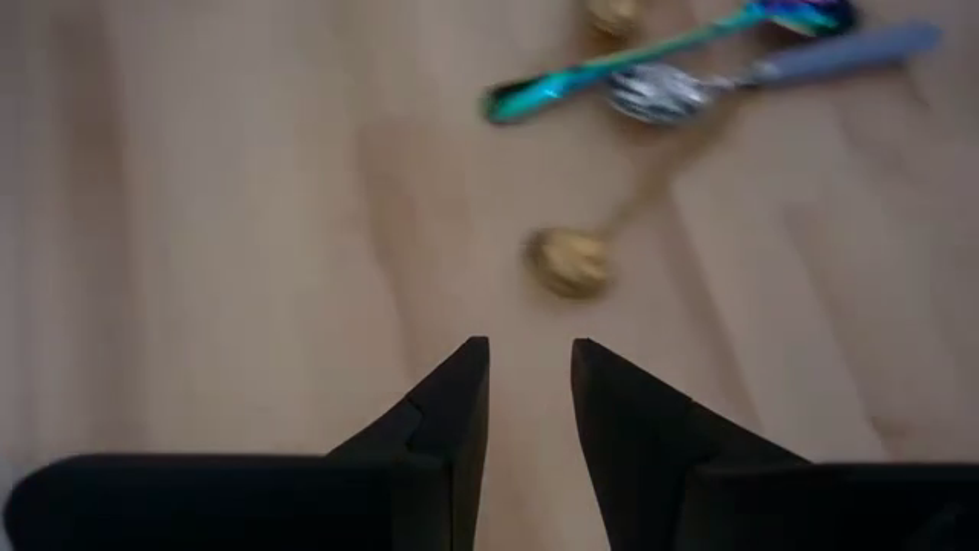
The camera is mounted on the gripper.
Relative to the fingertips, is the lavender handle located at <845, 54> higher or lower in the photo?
Higher.

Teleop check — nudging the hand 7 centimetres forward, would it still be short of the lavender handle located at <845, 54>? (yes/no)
Yes.

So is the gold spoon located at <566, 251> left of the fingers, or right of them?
Right.

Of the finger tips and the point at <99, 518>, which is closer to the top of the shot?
The finger tips.

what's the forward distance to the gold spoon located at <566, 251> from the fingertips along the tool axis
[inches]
Roughly 4.1 inches.

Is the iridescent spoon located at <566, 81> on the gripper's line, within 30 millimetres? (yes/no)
No.

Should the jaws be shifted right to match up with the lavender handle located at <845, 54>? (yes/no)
Yes.

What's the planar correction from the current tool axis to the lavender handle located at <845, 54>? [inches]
6.3 inches right, then 3.0 inches up.

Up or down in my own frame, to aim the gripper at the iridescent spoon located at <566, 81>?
Up.

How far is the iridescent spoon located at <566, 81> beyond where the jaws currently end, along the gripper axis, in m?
Roughly 0.159 metres.

